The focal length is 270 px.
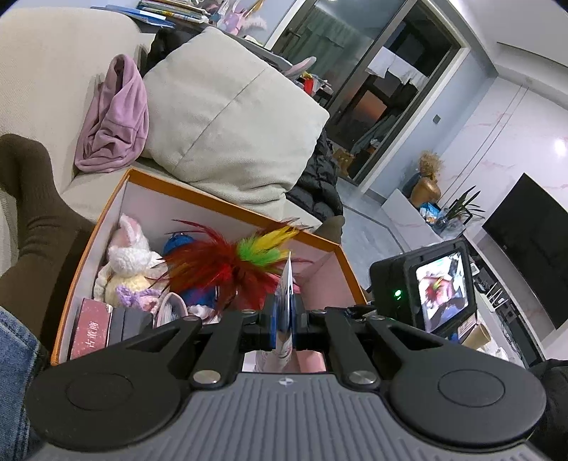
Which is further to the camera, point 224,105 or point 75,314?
point 224,105

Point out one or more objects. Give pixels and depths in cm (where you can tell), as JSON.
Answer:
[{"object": "plush rabbit", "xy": [128, 259], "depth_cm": 20.1}, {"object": "cushion", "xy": [227, 117], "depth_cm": 48.4}, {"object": "sofa", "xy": [43, 71]}, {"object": "box", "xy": [227, 209], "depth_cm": 29.7}]

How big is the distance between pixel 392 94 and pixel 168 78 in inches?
149.90

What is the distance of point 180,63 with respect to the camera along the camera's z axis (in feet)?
1.481

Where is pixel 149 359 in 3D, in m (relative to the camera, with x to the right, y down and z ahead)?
(-0.039, 0.035, 0.063)

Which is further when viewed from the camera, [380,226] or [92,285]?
[380,226]

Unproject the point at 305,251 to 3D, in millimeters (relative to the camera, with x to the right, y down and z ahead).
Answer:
(27, 20, 363)

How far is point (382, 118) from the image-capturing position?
363.0 centimetres

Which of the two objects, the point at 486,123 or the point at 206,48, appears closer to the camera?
the point at 206,48

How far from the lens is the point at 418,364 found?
60 millimetres

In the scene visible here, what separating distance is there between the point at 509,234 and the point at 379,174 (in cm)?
162.8

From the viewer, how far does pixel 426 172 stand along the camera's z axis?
2.584 meters

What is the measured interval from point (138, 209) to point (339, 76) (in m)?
2.795

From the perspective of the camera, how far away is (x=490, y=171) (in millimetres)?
2032

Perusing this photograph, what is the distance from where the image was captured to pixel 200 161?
46.0 centimetres

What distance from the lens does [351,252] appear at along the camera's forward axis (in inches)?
66.66

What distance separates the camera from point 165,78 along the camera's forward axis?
1.412ft

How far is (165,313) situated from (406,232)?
8.962 feet
